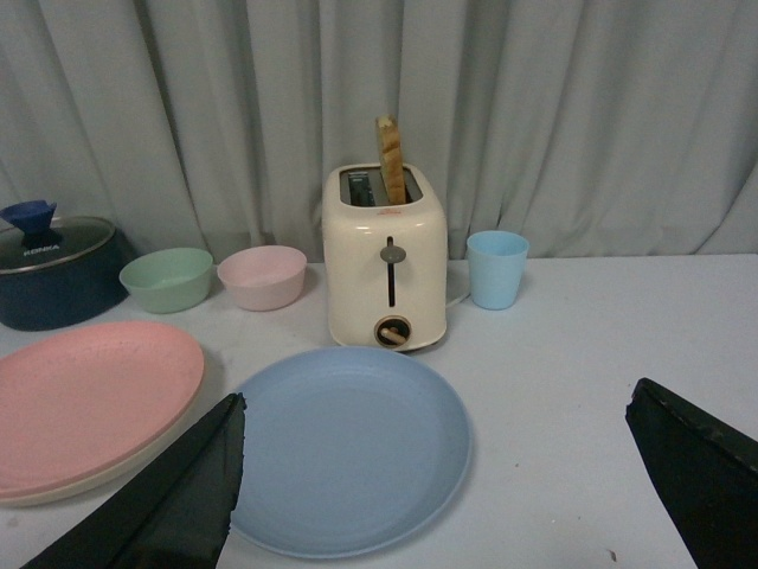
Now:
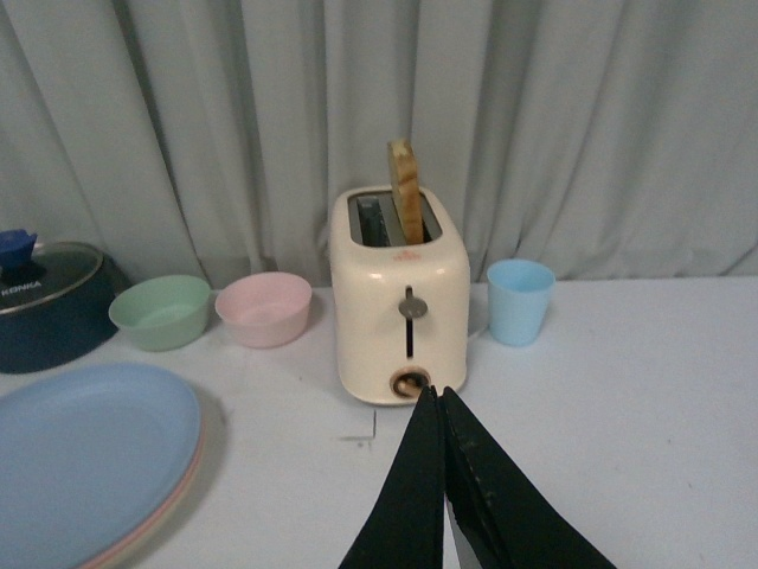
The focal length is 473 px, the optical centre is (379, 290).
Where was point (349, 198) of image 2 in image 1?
[341, 172]
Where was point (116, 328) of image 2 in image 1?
[126, 292]
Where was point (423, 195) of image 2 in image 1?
[408, 169]
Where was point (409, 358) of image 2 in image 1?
[391, 306]
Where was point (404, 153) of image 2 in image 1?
[388, 124]
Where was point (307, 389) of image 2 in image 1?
[300, 343]
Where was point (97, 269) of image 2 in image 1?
[110, 238]
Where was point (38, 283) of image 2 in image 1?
[56, 247]
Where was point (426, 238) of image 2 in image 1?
[408, 200]
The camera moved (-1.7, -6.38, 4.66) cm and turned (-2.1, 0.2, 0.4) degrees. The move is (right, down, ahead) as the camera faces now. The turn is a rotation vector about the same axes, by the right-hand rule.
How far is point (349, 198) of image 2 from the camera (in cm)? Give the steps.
In image 1: (341, 172)
Lens distortion: small
Corrected for the turn = (341, 172) rotated by (2.1, -0.2, -0.4) degrees = (338, 154)
Disparity in y = 154 − 198 = -44 px
Pixels from centre = 154 − 290 = -136 px
Depth = (focal length × move down − pixels from centre × move ahead) / disparity = (473 × (-6.38) − (-136) × 4.66) / (-44) = (-3017.74 − (-633.76)) / (-44) = -2383.98 / (-44) = 54.2 cm
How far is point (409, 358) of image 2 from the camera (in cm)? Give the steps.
In image 1: (391, 306)
Lens distortion: small
Corrected for the turn = (391, 306) rotated by (2.1, -0.2, -0.4) degrees = (389, 289)
Disparity in y = 289 − 358 = -69 px
Pixels from centre = 289 − 290 = -1 px
Depth = (focal length × move down − pixels from centre × move ahead) / disparity = (473 × (-6.38) − (-1) × 4.66) / (-69) = (-3017.74 − (-4.66)) / (-69) = -3013.08 / (-69) = 43.7 cm
